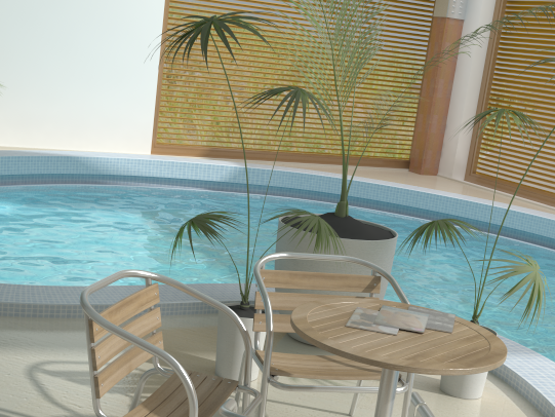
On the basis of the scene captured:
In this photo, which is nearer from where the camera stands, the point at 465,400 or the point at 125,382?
the point at 125,382

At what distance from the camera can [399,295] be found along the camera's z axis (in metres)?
3.69

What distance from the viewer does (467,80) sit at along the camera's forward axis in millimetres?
12844

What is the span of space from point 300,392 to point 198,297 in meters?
1.17

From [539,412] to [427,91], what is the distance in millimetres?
9156

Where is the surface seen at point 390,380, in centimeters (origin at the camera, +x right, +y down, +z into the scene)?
(37, 56, 296)

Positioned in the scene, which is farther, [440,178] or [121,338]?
[440,178]

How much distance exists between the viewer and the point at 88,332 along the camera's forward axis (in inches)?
111

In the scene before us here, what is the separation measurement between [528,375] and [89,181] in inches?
272

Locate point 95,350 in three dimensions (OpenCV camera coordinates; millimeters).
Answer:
(-569, 445, 2813)

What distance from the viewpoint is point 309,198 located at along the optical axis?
11415 millimetres

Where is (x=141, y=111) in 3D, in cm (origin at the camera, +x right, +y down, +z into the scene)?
(-170, -121, 1140)

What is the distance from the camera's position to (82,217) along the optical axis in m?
8.71

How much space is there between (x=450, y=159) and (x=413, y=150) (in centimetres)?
58

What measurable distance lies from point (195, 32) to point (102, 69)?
7449 millimetres

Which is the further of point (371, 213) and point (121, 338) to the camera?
point (371, 213)

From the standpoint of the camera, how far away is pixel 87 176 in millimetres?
10532

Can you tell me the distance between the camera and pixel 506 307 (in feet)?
24.1

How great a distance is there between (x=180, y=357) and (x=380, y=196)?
6925 millimetres

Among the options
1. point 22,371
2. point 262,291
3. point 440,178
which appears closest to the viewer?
point 262,291

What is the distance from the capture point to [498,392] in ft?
15.1

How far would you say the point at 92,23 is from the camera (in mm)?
10894

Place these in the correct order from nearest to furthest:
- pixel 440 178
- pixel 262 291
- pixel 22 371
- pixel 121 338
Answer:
pixel 121 338 → pixel 262 291 → pixel 22 371 → pixel 440 178
